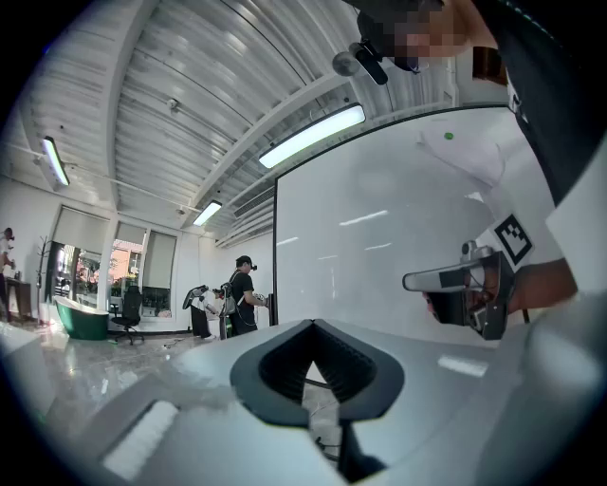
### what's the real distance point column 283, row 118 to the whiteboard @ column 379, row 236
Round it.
142 cm

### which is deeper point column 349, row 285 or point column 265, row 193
point column 265, row 193

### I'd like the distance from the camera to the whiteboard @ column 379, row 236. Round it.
38 cm

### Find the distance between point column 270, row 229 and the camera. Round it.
292 cm

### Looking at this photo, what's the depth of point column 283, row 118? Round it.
108 cm

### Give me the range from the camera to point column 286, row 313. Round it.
49 cm

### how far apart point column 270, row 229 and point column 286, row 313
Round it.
258 cm

